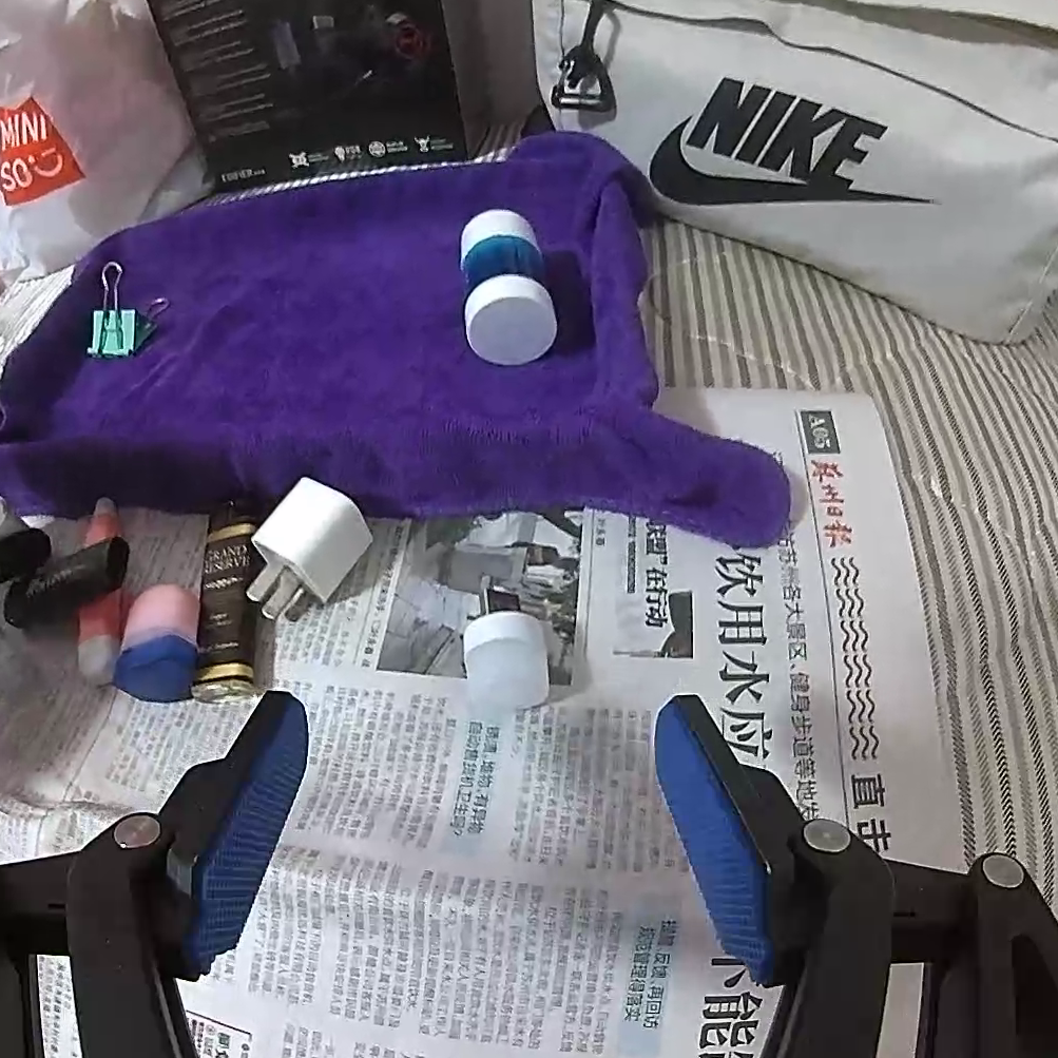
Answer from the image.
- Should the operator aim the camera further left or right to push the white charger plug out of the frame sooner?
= right
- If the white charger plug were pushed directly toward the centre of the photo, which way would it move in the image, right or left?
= right
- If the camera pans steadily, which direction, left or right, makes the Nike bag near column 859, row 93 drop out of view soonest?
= left
